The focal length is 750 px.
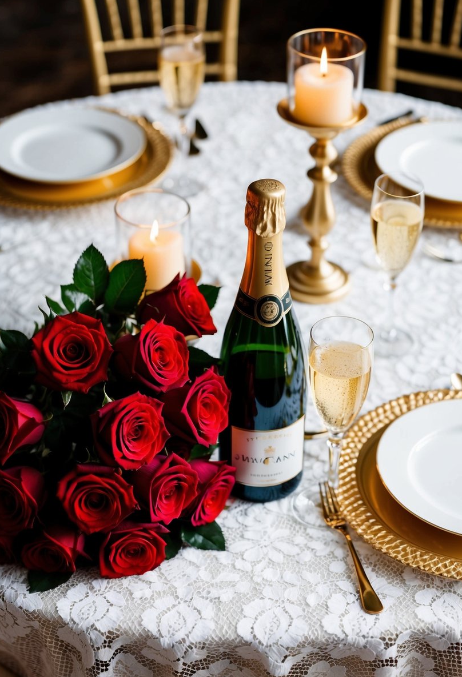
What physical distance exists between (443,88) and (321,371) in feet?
11.2

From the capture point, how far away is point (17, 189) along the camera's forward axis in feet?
4.65

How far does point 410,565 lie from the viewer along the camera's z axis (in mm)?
808

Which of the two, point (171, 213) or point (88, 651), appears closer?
point (88, 651)

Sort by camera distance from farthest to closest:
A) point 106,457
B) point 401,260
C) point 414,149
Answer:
point 414,149
point 401,260
point 106,457

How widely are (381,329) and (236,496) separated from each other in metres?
0.38

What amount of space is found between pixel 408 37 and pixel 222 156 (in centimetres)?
309

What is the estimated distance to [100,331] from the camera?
2.57 ft

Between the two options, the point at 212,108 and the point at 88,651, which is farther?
the point at 212,108

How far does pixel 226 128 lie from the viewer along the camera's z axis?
5.41 ft

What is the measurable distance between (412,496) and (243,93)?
120 cm

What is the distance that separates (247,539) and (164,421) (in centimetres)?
18

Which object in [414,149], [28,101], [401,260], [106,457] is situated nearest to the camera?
[106,457]

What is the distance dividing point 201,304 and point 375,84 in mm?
3411

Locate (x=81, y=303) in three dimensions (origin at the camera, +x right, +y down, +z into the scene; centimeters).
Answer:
(-18, -4, 91)

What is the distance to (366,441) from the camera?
97cm

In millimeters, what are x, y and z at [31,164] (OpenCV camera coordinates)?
(-388, -338, 1466)

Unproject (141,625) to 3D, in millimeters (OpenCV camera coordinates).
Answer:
(-93, 299, 785)

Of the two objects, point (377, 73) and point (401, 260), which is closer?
point (401, 260)

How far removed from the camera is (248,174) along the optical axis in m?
1.50

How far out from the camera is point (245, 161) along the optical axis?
1.54 meters

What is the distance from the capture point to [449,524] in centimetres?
83

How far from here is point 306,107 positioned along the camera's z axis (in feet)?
3.71
